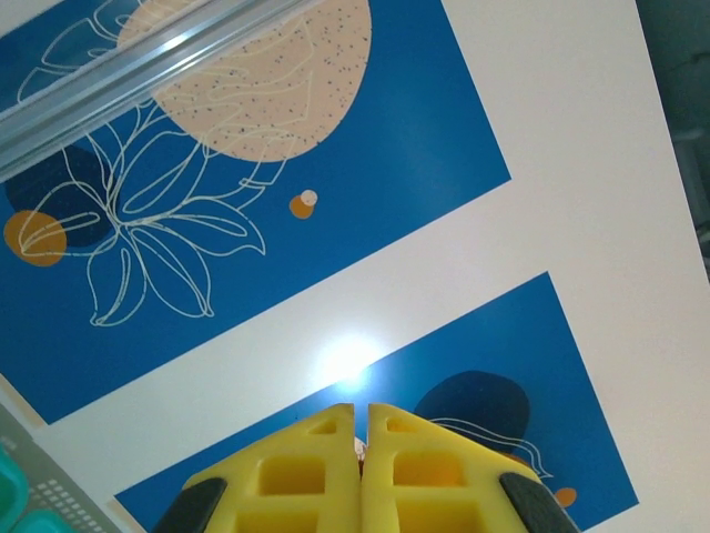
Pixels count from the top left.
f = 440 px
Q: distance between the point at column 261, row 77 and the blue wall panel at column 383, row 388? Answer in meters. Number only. 0.382
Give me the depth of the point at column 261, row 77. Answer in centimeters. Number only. 43.4
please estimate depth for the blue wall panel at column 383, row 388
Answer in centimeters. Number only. 54.7
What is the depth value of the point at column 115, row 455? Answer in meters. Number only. 0.537
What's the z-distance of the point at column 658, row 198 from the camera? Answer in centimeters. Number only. 51.2
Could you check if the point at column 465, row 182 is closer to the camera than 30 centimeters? Nope.
